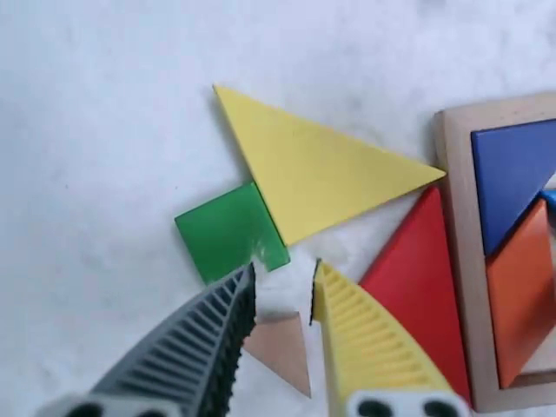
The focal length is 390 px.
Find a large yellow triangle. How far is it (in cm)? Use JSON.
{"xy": [321, 169], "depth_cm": 15.6}
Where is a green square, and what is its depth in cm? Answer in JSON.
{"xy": [228, 233], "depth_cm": 15.7}
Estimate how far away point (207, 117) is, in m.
0.16
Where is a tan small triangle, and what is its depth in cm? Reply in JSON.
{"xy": [282, 348], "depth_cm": 16.6}
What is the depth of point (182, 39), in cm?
16.1
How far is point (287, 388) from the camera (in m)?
0.17
